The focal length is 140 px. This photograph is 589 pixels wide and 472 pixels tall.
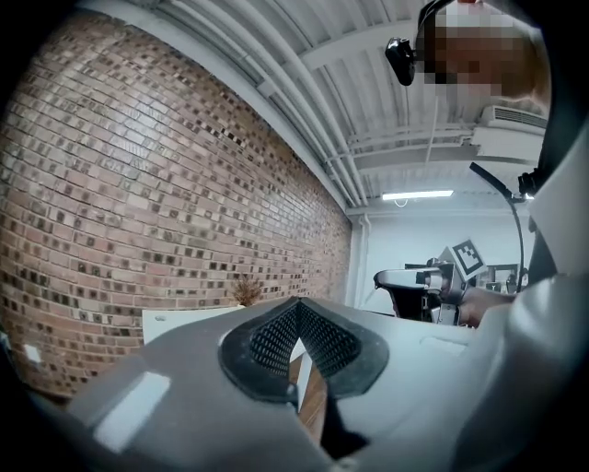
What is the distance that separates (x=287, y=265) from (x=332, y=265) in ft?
4.30

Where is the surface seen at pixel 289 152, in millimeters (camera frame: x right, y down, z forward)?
(-59, -890, 1388)

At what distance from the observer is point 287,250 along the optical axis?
1378mm

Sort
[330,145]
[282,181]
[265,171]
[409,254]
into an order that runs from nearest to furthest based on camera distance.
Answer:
[265,171] < [282,181] < [330,145] < [409,254]

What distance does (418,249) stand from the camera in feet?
8.31

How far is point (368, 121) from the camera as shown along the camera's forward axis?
1.35 m

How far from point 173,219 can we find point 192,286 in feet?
1.27

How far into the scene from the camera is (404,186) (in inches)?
96.66

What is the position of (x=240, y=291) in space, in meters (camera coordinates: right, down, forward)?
(-0.326, 0.348, 0.768)

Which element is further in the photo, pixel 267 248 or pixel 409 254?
pixel 409 254

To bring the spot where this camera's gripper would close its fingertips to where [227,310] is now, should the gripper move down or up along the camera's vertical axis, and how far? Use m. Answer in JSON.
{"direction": "down", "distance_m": 0.450}

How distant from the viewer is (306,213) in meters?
1.66

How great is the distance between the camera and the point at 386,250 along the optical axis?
2.87 m

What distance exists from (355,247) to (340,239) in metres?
1.03

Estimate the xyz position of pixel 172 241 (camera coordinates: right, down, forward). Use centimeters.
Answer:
(-64.3, 3.8, 59.1)

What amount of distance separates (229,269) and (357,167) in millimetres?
2192

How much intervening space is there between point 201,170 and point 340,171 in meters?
1.78

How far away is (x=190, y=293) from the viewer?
2.153 feet

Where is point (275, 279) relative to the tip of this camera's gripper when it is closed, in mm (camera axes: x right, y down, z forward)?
(-186, 371, 1130)

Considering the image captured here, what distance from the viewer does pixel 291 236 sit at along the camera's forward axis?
1.42 m

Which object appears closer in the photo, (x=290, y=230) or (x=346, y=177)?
(x=290, y=230)

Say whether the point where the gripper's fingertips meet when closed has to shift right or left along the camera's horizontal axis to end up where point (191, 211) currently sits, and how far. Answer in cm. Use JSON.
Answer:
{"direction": "left", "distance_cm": 58.9}

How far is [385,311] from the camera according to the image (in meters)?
2.57

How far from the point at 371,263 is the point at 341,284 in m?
0.86

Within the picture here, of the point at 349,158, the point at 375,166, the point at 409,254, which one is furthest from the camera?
the point at 409,254

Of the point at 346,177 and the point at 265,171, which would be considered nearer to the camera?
the point at 265,171

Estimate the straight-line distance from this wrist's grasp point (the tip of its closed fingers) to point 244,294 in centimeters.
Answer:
78.1
